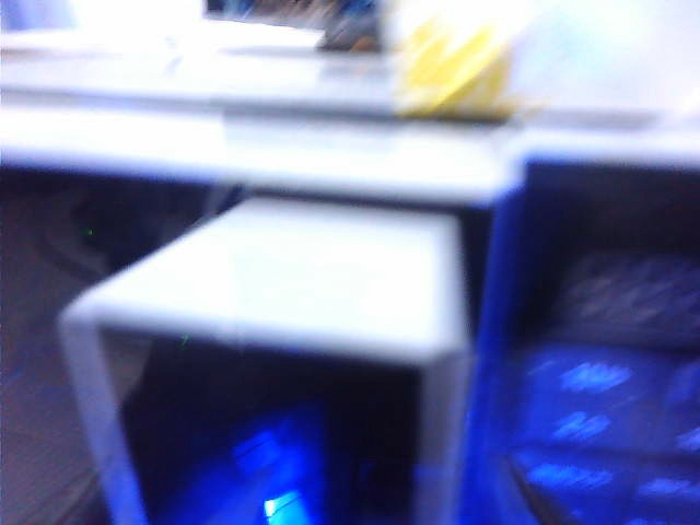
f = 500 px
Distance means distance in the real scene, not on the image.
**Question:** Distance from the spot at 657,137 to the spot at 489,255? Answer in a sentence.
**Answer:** It comes to 39 millimetres.

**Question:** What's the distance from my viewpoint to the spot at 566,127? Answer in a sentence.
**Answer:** It's about 100 millimetres away.

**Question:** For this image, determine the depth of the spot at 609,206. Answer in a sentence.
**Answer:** That's 97 millimetres.

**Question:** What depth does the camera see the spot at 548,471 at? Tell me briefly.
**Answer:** Looks like 128 millimetres.

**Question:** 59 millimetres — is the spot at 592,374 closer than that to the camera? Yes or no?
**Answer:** No

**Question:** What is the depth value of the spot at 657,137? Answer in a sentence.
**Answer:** It's 97 millimetres away.

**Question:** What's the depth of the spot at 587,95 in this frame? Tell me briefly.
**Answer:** Roughly 100 millimetres.

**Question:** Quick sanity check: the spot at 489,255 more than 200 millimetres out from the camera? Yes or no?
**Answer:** No

